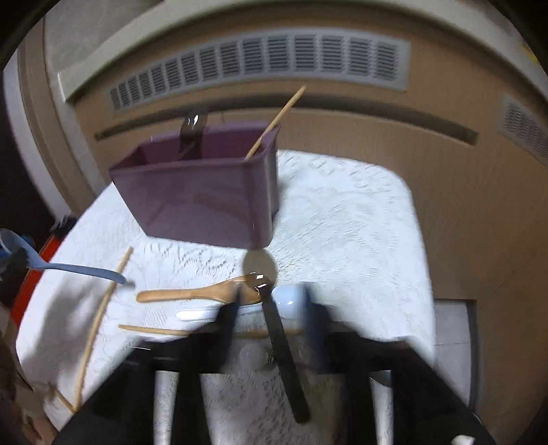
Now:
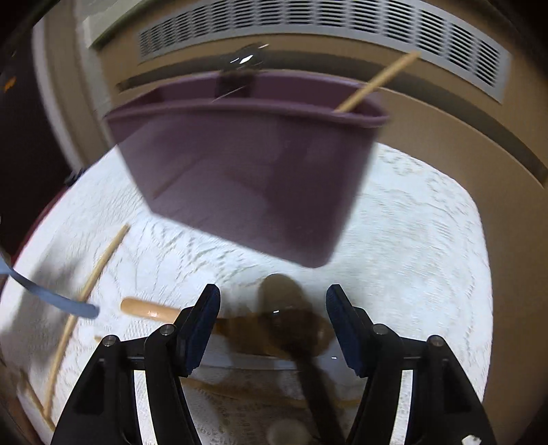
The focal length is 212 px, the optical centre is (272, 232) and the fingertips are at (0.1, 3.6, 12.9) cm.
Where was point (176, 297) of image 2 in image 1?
[175, 283]
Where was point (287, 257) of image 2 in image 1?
[240, 246]
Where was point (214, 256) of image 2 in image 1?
[195, 254]
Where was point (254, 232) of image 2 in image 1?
[218, 234]
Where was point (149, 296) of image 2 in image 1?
[156, 288]
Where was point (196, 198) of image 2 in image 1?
[178, 219]
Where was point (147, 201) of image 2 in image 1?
[143, 229]
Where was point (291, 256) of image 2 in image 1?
[243, 245]
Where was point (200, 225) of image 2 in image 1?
[183, 237]
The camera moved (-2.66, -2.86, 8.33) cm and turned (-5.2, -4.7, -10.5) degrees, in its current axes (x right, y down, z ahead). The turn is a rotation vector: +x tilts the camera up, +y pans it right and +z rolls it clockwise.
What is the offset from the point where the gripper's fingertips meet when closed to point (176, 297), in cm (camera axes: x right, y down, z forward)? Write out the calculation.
Match in image 1: (175, 283)
Lens distortion: noticeable, but triangulation still works here
Corrected for the turn = (175, 283) rotated by (5.2, 4.7, 10.5) degrees = (191, 246)
Disparity in y = 246 − 297 = -51 px
Pixels from centre = 246 − 232 = 14 px
Depth = (focal length × move down − pixels from centre × move ahead) / disparity = (212 × (-2.86) − 14 × 8.33) / (-51) = (-606.32 − 116.62) / (-51) = -722.94 / (-51) = 14.2 cm
Right of the camera ≈ -7.3 cm
Down from the camera ≈ 4.9 cm
From the fingertips = (right, down, depth) − fingertips = (-7.3, 4.9, 14.2) − (0.1, 3.6, 12.9) = (-7.4, 1.3, 1.3) cm
Between the fingers? no
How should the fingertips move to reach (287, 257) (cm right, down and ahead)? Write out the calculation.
Match in image 1: (240, 246)
Lens distortion: small
Corrected for the turn = (240, 246) rotated by (5.2, 4.7, 10.5) degrees = (257, 222)
Disparity in y = 222 − 257 = -35 px
Pixels from centre = 222 − 232 = -10 px
Depth = (focal length × move down − pixels from centre × move ahead) / disparity = (212 × (-2.86) − (-10) × 8.33) / (-35) = (-606.32 − (-83.3)) / (-35) = -523.02 / (-35) = 14.9 cm
Right of the camera = (x − centre x) × depth / focal length = (287 − 272) × 14.9 / 212 = 1.1 cm
Down from the camera = (y − centre y) × depth / focal length = (257 − 232) × 14.9 / 212 = 1.8 cm
From the fingertips = (right, down, depth) − fingertips = (1.1, 1.8, 14.9) − (0.1, 3.6, 12.9) = (1.0, -1.8, 2.0) cm
Between the fingers? no
